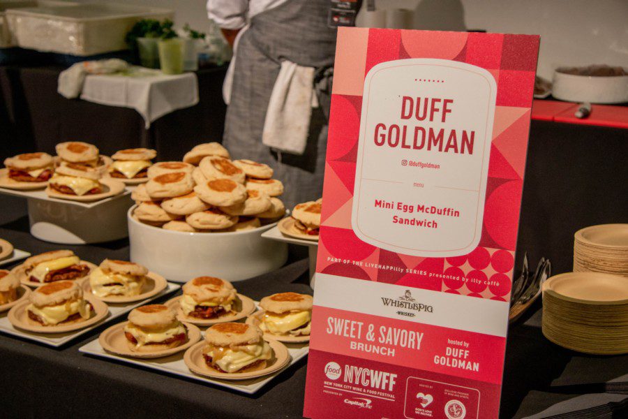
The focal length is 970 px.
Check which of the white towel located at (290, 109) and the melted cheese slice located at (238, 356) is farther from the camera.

I'd go with the white towel.

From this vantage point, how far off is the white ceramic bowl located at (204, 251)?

1.8 m, roughly.

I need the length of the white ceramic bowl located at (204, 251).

Somewhere around 0.3 m.

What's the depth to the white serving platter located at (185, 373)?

That's 1.4 m.

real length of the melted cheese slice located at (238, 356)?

It's about 0.1 m long.

